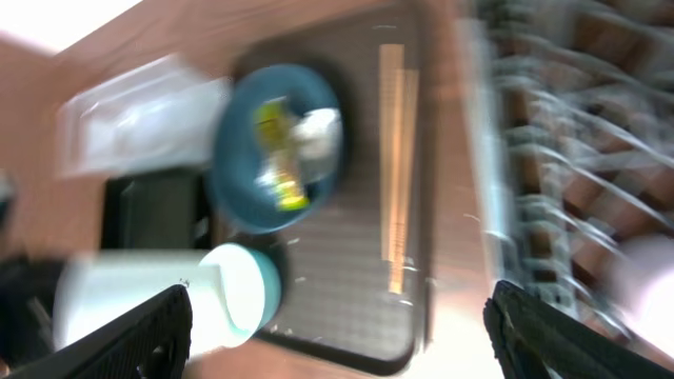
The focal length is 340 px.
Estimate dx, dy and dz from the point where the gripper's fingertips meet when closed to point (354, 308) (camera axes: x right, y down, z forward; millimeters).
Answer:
(23, 100, 284)

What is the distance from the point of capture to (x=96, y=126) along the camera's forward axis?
0.62m

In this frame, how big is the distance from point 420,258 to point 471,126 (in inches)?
5.50

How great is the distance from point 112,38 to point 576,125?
0.88 metres

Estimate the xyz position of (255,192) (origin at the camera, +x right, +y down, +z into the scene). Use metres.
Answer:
(-0.106, 0.006, 0.463)

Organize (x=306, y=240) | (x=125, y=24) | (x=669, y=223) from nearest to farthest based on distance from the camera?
(x=669, y=223) → (x=306, y=240) → (x=125, y=24)

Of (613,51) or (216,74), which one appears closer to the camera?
(613,51)

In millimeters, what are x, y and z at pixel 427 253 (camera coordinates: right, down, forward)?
(94, 66, 343)

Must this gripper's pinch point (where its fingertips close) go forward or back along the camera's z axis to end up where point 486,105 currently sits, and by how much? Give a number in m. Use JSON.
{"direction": "forward", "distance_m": 0.142}

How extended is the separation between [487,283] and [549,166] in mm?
116

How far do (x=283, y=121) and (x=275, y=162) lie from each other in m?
0.05

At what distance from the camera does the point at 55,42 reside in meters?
0.85

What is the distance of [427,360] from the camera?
1.095 ft

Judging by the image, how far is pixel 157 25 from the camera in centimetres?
65.4

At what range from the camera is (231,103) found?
449 mm

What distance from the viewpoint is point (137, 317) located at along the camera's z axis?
7.3cm

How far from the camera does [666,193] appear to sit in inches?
9.93

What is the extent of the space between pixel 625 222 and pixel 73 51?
3.679 feet

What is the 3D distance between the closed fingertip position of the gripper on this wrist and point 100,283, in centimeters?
21.3

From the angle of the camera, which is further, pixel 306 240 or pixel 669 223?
pixel 306 240

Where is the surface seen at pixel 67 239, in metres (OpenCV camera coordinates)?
(-0.597, 0.116, 0.759)

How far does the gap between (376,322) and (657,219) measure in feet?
0.84

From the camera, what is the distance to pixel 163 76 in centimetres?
49.1

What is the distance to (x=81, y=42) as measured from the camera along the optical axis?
0.83 metres

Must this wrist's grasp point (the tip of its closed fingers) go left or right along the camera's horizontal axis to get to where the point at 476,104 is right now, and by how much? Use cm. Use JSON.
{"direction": "right", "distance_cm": 10.1}

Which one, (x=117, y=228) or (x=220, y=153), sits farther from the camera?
(x=117, y=228)

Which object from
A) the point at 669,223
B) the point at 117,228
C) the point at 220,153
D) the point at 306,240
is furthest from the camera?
the point at 117,228
